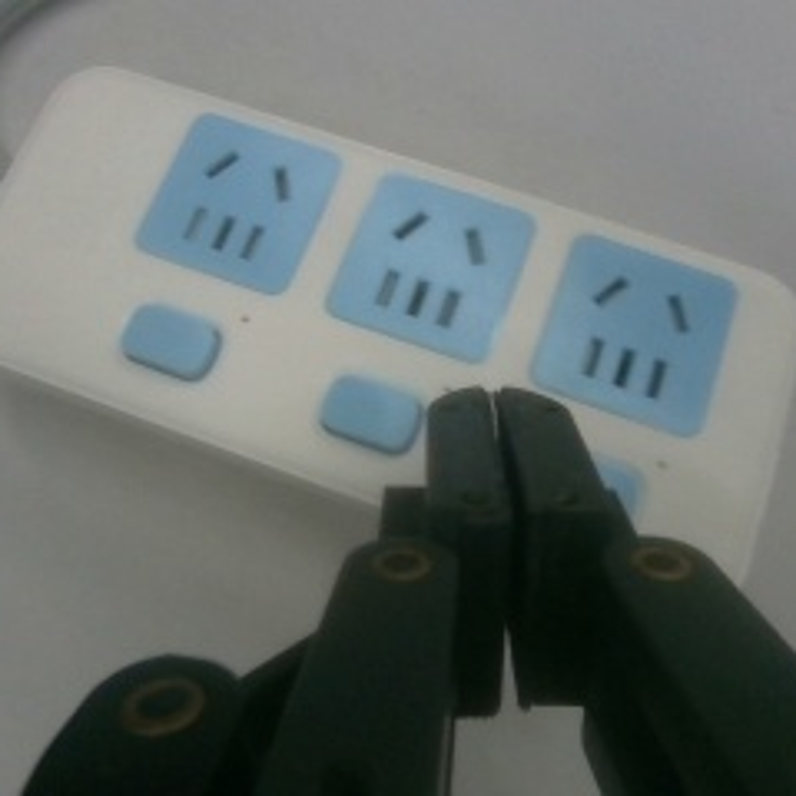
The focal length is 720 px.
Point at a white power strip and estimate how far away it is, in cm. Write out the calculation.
Pixel: (243, 276)
Edges: (326, 489), (427, 166)
Span in pixels = sqrt((427 - 326)**2 + (489 - 166)**2) = 338 px
Real span ~ 6.9 cm
Depth = focal length * real span / span in pixels = 720 * 6.9 / 338 = 14.7 cm
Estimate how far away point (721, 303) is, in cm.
14.1
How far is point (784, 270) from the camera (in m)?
0.17
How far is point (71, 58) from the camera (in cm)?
19.1
